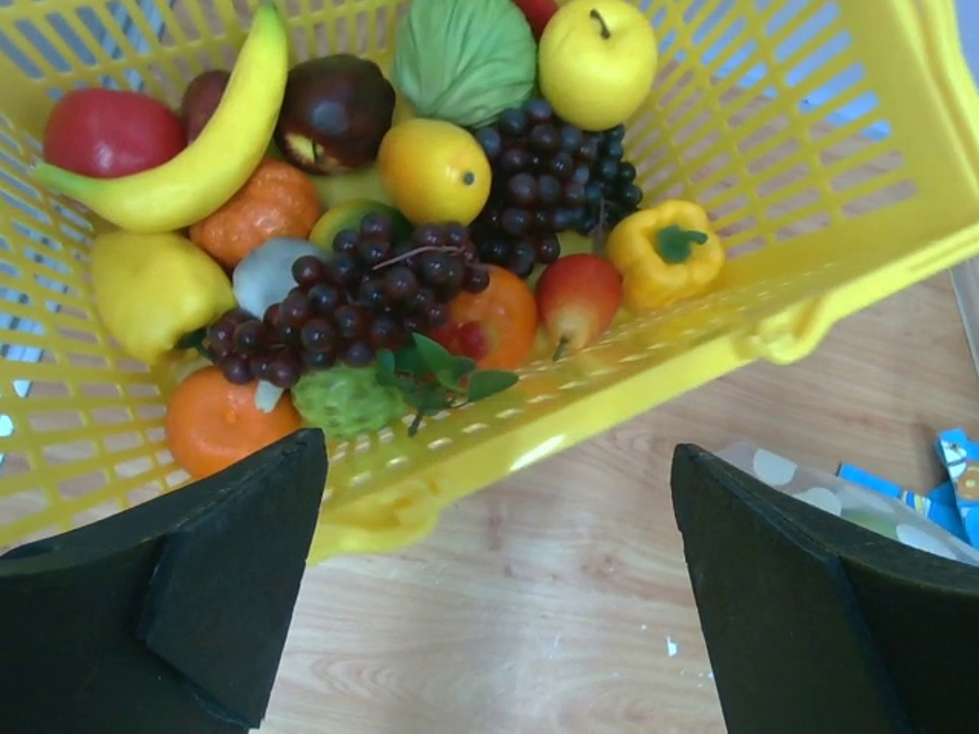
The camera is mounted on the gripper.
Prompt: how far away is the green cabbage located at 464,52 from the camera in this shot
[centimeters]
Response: 37.0cm

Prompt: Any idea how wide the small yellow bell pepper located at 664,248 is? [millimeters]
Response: 68mm

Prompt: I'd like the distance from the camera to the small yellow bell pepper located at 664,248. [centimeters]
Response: 40.2cm

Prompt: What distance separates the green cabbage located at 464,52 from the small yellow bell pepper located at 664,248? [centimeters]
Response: 17.9cm

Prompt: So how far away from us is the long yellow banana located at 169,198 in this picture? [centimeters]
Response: 32.6cm

